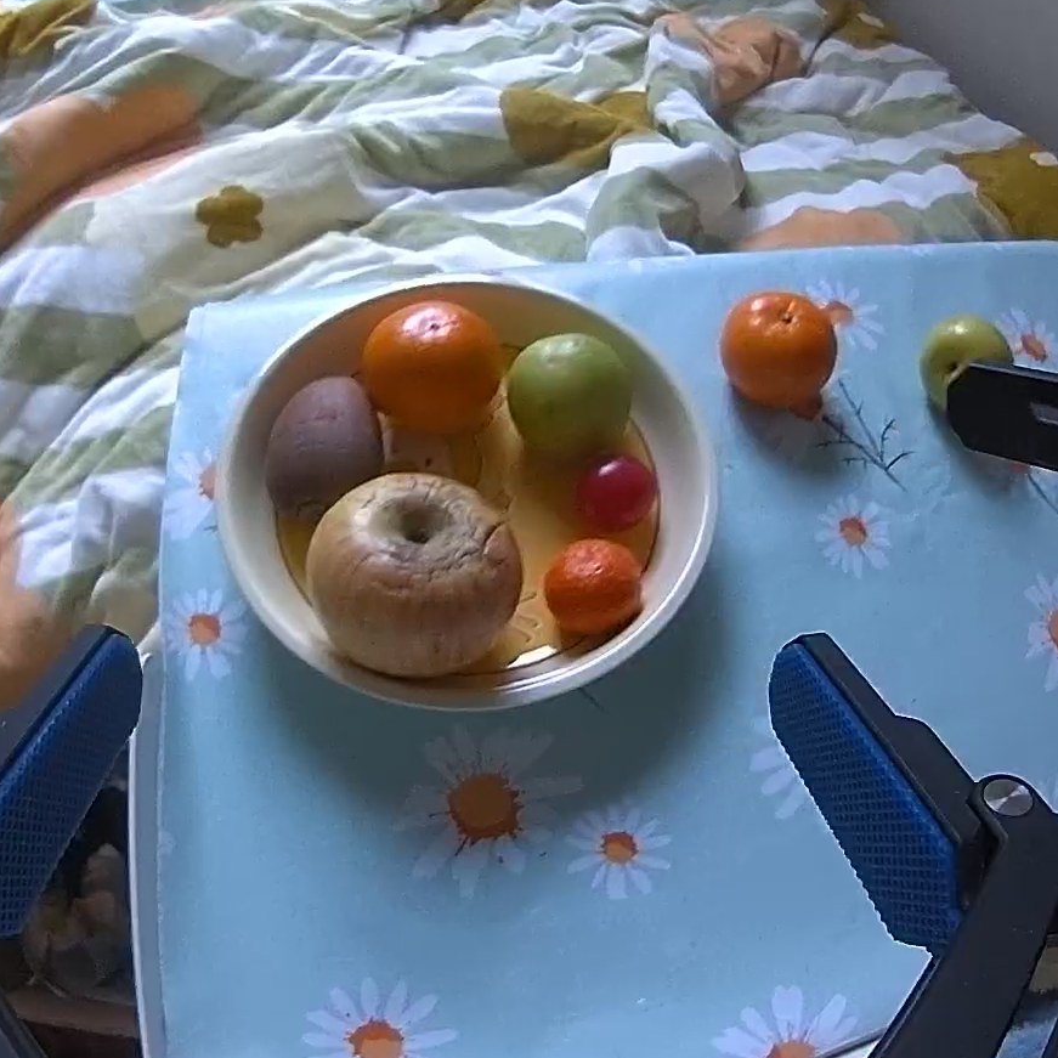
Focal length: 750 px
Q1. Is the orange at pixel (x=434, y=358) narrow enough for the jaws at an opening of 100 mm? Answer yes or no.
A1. Yes.

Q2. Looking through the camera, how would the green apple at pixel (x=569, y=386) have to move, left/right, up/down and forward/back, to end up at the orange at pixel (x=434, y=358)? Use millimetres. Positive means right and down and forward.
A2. [-53, -11, 8]

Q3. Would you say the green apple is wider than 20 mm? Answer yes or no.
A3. Yes.

